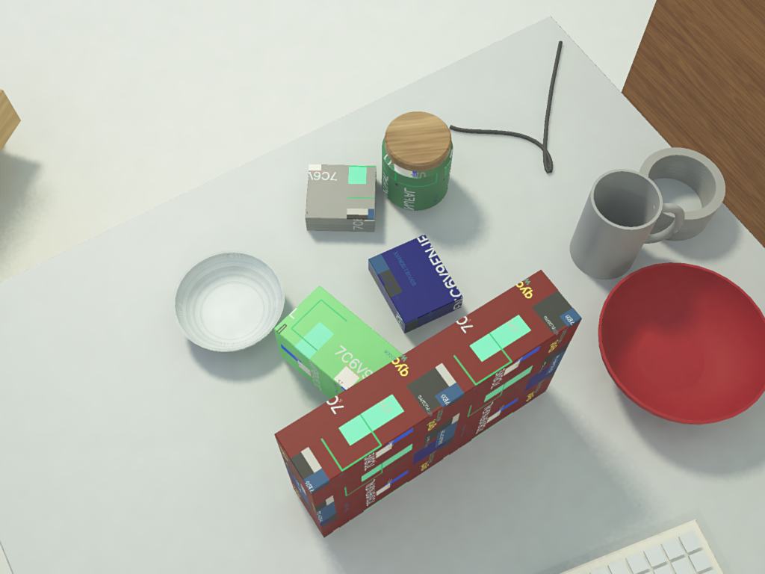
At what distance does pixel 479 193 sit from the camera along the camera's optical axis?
1037 mm

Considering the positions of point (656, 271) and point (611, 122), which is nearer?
point (656, 271)

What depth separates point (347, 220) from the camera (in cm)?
98.9

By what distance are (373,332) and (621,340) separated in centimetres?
27.4

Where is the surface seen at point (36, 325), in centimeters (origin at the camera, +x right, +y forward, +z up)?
(-37.8, 95.8, -4.2)

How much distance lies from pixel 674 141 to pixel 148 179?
1171mm

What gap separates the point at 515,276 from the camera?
987 mm

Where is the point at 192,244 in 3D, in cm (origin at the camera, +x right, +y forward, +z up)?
(-21.8, 100.4, 4.8)

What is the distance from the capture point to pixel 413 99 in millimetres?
1099

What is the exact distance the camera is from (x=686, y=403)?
91.1 cm

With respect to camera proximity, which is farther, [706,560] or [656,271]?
[656,271]

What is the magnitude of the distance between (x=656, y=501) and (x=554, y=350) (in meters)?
0.208

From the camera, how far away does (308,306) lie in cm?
88.9

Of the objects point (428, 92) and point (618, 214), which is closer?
point (618, 214)

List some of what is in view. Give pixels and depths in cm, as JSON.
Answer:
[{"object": "bowl", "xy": [683, 343], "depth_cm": 94.7}]

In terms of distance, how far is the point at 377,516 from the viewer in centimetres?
86.7

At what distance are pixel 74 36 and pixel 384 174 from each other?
1.526 metres

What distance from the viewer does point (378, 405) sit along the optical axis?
0.723 metres
